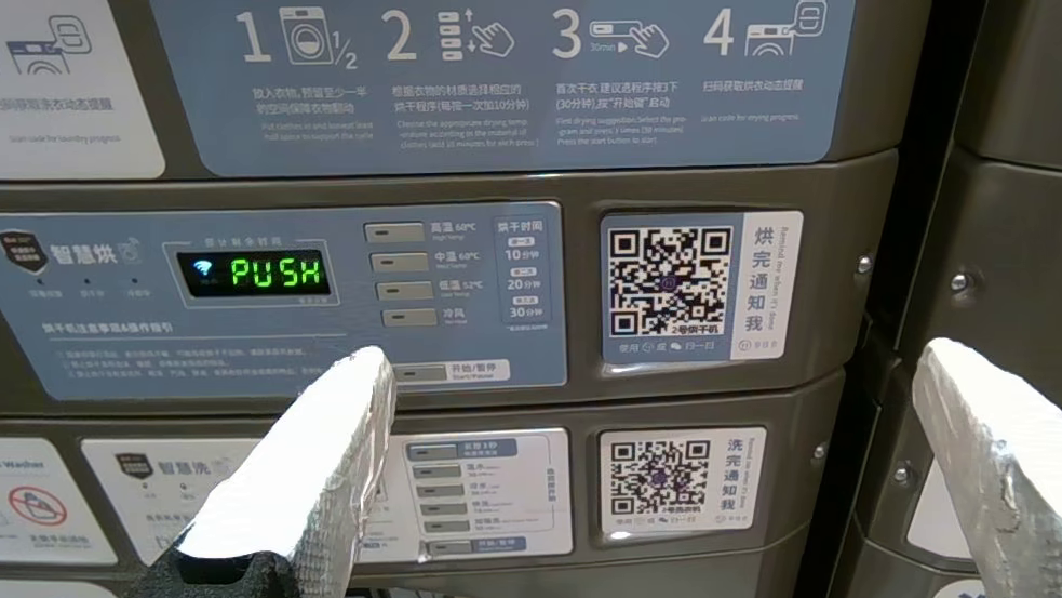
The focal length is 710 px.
Measured along its longest side, the dryer control panel is about 279 millimeters.
Along the camera's viewing axis, the dryer control panel is 349 millimeters out.
